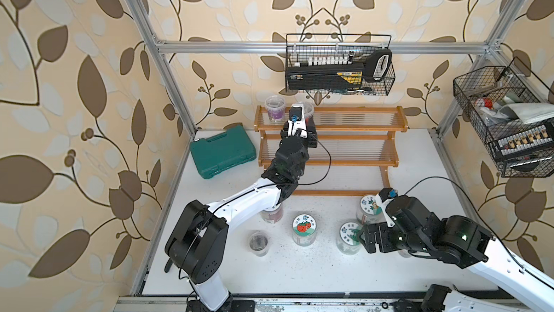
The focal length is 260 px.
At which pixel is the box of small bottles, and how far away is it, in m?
(543, 137), 0.662 m
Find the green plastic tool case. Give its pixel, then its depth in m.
(223, 152), 1.115 m
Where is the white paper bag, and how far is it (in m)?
(528, 112), 0.649 m
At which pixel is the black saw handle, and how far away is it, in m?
(374, 56), 0.840 m
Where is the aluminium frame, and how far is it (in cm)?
(157, 50), 93.7 cm
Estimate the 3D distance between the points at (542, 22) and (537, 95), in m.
0.209
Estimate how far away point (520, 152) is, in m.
0.687
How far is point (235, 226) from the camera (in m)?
0.517
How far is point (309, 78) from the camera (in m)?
0.852
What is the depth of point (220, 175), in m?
1.072
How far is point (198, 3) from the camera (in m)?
0.839
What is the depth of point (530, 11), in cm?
79.4
